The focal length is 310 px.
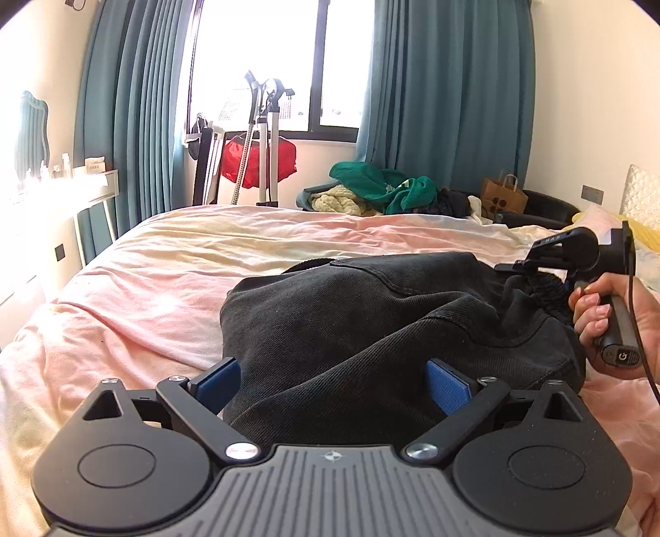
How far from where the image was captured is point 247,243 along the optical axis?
1.802 feet

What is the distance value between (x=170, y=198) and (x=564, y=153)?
2.565 m

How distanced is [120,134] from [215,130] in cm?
105.1

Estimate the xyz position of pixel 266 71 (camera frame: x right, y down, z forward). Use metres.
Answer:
(-0.441, -1.406, 1.609)

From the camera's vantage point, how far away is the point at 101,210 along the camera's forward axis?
4.994 ft

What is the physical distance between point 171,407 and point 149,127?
6.455 feet

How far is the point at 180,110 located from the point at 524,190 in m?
2.336

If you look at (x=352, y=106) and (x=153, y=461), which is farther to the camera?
(x=352, y=106)

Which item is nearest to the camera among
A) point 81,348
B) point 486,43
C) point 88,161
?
point 81,348

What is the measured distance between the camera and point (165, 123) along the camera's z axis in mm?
1418

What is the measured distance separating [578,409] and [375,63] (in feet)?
6.358

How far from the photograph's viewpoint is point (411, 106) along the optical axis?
1612 millimetres

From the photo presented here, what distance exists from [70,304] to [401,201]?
1.461 meters

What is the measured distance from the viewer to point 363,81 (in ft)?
5.459

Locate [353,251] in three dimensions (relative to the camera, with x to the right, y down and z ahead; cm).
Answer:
(3.7, -7.0, 58.3)

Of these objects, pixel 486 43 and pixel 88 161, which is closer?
pixel 88 161

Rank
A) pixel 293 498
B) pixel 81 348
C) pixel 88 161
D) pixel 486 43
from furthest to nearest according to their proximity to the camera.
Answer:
pixel 486 43, pixel 88 161, pixel 81 348, pixel 293 498

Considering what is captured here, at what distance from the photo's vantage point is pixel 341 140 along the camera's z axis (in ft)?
5.915

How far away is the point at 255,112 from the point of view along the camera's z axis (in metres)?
1.127

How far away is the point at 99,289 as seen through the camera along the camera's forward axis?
34.4 centimetres

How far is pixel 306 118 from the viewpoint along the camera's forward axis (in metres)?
1.766

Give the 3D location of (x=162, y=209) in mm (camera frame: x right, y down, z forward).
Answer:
(-1049, -481, 1631)

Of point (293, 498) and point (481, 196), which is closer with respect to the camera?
point (293, 498)
